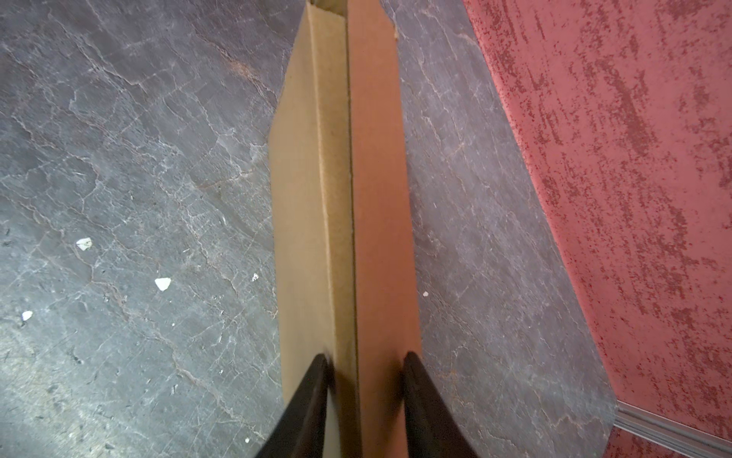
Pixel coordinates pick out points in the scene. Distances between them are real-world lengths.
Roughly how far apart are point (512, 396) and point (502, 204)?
24.6 centimetres

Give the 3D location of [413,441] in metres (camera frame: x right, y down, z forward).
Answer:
(0.016, 0.062, 0.078)

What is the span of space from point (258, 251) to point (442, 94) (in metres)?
0.289

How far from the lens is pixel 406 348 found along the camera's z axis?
93 mm

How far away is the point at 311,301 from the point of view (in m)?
0.109

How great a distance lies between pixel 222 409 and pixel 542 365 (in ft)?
1.410

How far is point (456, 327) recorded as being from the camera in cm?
30.9

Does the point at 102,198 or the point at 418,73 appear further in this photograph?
the point at 418,73

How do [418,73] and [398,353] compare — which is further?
[418,73]

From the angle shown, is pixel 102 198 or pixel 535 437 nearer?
pixel 102 198

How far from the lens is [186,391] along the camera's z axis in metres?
0.179

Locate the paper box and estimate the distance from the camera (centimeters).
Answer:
(344, 178), 9.1 centimeters

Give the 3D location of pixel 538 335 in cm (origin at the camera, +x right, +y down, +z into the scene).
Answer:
(26.7, 16.0, 38.8)

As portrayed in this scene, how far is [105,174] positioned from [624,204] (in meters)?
0.580

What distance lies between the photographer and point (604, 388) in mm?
469

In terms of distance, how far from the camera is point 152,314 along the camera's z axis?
17.5 centimetres

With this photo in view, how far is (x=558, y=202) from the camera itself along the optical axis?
1.427ft

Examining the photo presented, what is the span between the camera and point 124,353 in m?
0.166
